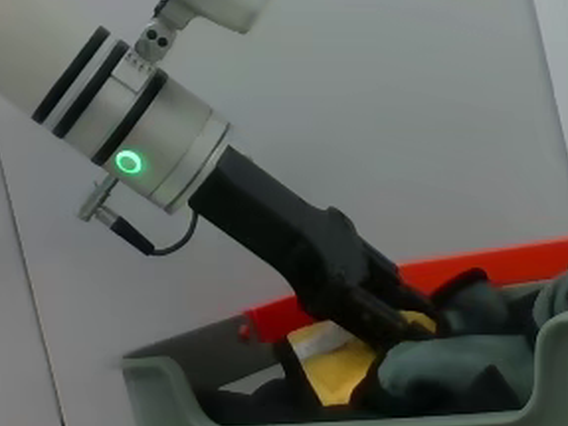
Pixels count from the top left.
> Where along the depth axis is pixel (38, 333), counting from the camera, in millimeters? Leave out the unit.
749
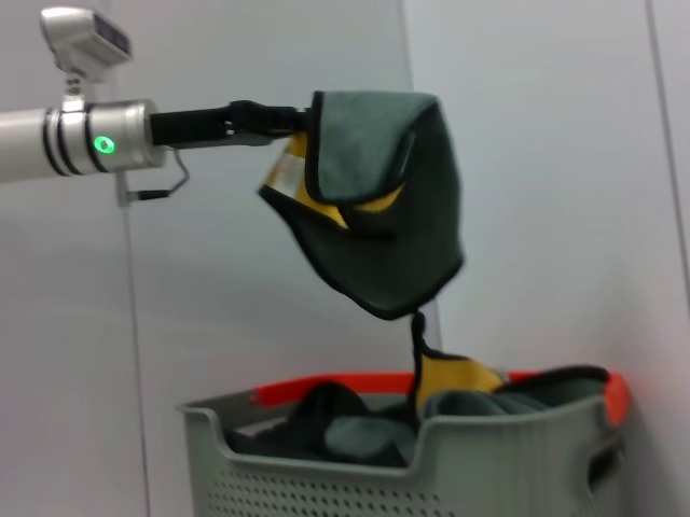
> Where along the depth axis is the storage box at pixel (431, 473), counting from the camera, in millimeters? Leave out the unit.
433
